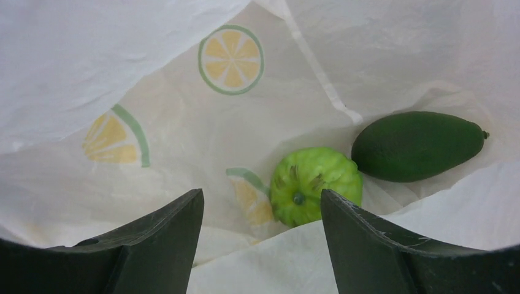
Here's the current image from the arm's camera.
Operator: Putting the dark green fruit @ (x=417, y=146) and the ribbed pale-green fruit @ (x=316, y=184) in a lunchbox without changing their sideways order in the image, on which side does the ribbed pale-green fruit @ (x=316, y=184) end up: left or right?
Robot: Left.
Operator: If someone looks at this photo as it is, which side, right or left, should they search for the dark green fruit @ (x=417, y=146)?
Robot: Right.
